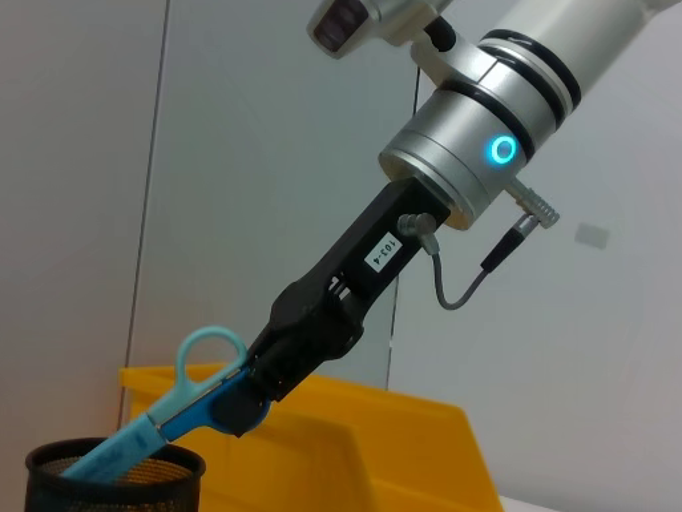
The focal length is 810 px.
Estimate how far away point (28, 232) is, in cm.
50.7
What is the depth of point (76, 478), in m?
0.367
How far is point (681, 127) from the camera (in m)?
0.769
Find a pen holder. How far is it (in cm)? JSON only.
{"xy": [153, 500], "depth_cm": 34.6}
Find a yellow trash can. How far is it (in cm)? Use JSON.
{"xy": [346, 458], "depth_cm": 43.5}
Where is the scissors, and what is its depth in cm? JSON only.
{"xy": [180, 411], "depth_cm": 38.0}
